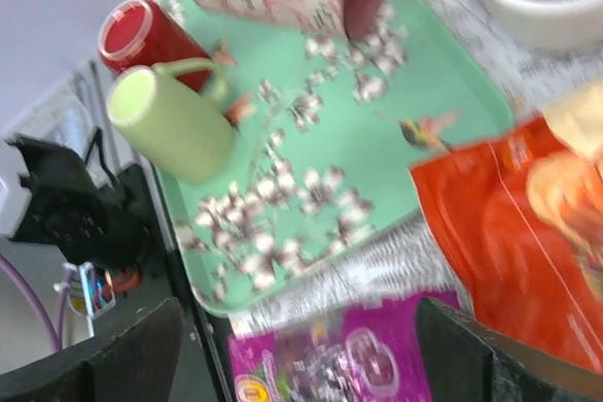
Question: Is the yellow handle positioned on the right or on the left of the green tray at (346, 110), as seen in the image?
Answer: left

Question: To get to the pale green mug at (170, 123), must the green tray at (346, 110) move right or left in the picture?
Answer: left

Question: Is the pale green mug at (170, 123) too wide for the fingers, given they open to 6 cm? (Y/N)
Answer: Y.

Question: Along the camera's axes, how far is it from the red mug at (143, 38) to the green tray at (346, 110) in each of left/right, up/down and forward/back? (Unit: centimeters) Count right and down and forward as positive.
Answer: [19.6, 7.8, -1.9]

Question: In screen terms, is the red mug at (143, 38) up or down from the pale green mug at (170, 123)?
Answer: up

